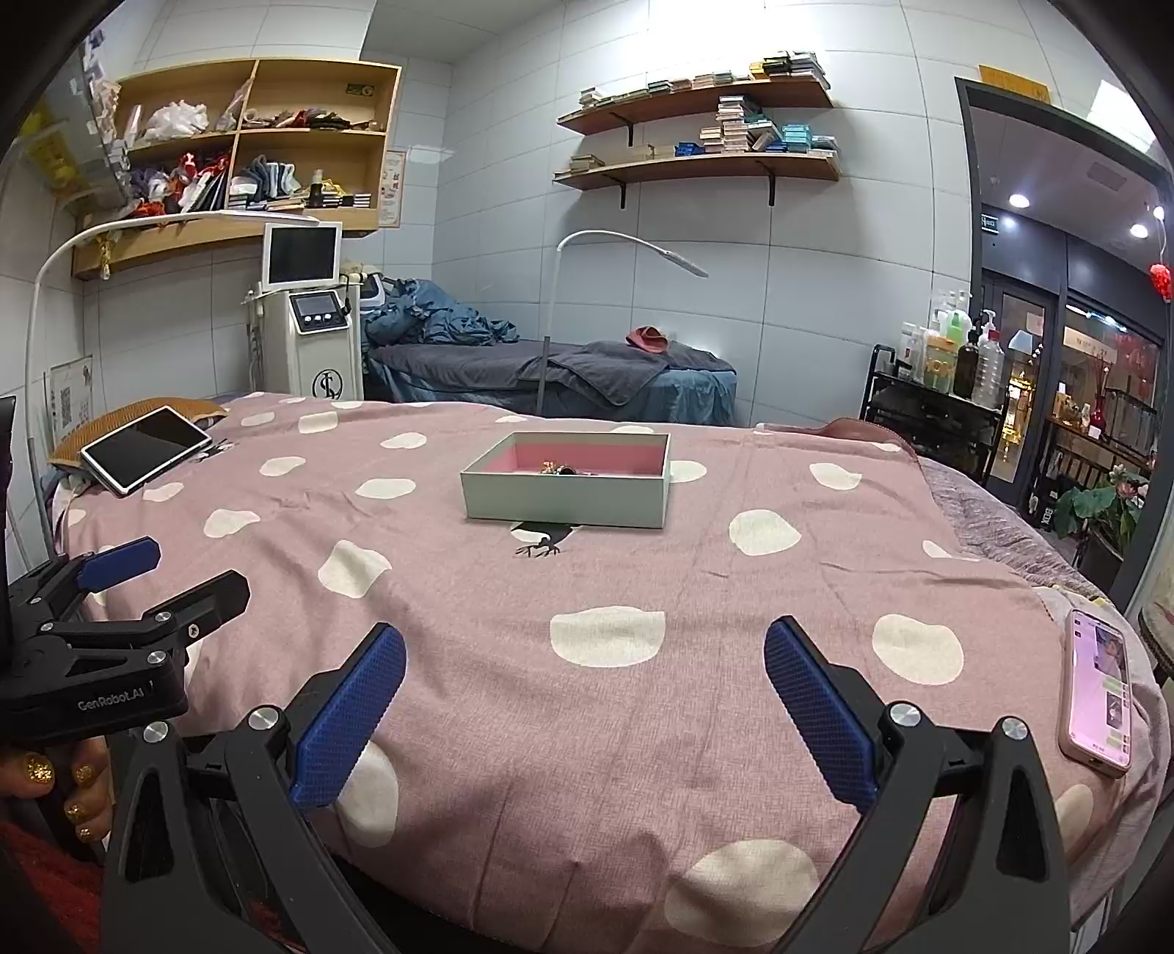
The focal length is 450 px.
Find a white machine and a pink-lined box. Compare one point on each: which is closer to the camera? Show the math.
White machine: at (307, 312), depth ≈ 132.4 cm
Pink-lined box: at (617, 485), depth ≈ 40.3 cm
Comparison: 40.3 < 132.4
Closer: pink-lined box
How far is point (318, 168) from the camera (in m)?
1.35
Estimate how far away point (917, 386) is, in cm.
76.9
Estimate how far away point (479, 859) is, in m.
0.14
